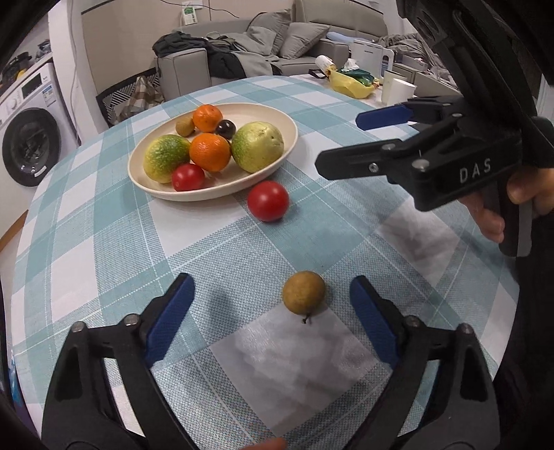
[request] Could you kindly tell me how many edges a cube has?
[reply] Twelve
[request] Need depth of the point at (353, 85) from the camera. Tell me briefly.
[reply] Its depth is about 0.581 m.
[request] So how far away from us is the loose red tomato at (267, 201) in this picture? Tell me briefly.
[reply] I'd say 0.154 m.
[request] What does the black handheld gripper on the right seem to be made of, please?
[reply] Plastic, with metal screws
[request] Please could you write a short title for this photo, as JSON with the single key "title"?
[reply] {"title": "Fruit on a Table Between Black Grippers"}
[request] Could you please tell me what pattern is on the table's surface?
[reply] Checks in pale blue and white
